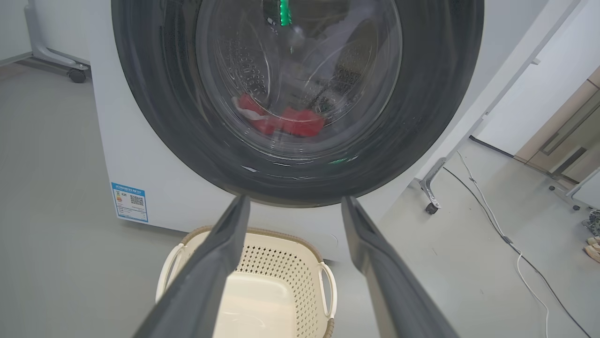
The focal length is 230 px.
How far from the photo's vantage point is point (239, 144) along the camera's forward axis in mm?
377

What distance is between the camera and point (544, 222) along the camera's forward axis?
1543 mm

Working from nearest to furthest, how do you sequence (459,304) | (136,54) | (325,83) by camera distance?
(136,54), (325,83), (459,304)

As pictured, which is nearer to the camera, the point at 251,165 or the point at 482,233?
the point at 251,165

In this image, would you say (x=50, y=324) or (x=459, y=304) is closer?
(x=50, y=324)

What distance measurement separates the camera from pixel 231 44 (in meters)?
0.339

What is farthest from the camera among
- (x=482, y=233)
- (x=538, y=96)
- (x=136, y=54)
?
(x=538, y=96)

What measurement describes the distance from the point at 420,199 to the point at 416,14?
40.41 inches

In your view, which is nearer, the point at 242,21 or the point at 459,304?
the point at 242,21

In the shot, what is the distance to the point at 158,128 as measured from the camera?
33.5 cm

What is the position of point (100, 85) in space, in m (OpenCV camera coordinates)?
(-0.286, -0.112, 0.321)

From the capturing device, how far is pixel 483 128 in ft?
9.120

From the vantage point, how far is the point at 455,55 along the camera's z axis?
28.7cm

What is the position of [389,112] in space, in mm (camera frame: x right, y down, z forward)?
(138, -78, 349)

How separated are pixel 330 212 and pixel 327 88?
24.8cm

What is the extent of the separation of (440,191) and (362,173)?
45.04 inches

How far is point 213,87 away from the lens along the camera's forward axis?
0.352 metres

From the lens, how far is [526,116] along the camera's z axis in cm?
262.4

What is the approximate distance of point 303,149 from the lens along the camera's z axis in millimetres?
410

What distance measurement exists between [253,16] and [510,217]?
1.815 meters

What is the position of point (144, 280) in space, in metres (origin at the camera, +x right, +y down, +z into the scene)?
(-0.299, 0.224, 0.434)

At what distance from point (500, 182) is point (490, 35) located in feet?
7.013

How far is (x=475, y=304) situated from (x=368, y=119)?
76.4 cm
